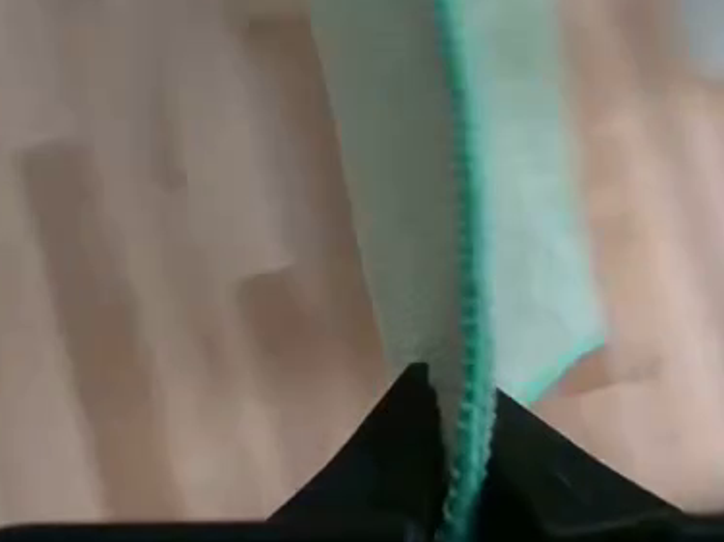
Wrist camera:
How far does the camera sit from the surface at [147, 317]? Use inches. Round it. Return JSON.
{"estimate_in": 14}

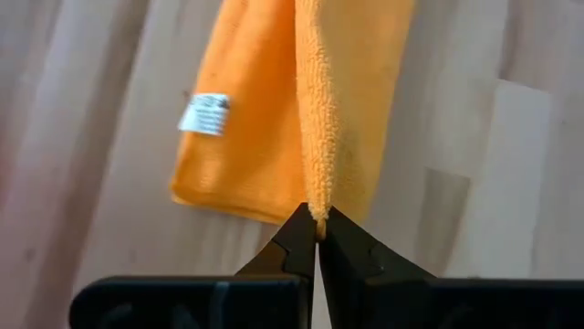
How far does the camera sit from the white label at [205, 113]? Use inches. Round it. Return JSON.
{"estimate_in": 6}

